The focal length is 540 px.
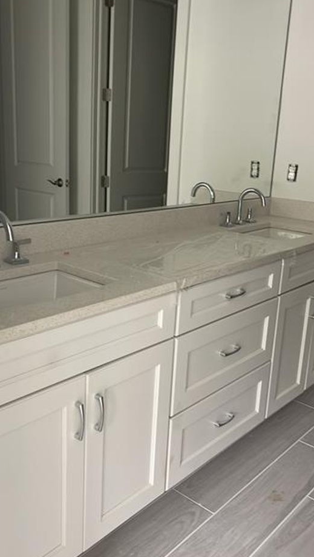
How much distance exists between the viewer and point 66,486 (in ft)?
4.63

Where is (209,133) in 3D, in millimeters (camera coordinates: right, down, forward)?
(256, -707, 2628)

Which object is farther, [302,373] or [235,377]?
[302,373]

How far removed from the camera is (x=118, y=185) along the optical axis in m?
2.16

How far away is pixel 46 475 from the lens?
1351mm

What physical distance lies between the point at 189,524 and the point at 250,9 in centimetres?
233

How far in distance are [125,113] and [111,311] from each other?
1.05 m

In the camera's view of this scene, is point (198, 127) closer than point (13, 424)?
No

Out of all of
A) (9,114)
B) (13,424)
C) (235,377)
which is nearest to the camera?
(13,424)

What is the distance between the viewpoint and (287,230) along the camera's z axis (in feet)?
9.07

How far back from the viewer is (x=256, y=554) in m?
1.77

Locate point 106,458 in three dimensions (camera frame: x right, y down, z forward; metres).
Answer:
(-0.14, 0.50, 1.53)

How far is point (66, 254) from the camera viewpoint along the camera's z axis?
6.13 ft

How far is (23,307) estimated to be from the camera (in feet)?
4.29

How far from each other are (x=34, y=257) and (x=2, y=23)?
72 cm

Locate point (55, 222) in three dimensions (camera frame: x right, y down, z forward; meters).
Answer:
(-0.36, -0.20, 1.90)

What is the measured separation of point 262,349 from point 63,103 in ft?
3.99

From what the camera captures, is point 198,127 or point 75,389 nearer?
point 75,389

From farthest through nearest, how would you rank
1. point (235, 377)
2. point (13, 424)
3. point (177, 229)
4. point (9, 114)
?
1. point (177, 229)
2. point (235, 377)
3. point (9, 114)
4. point (13, 424)

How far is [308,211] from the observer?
2.94m

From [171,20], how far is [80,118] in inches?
25.3

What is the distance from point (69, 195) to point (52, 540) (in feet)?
3.68

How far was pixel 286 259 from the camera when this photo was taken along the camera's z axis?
2.19 m
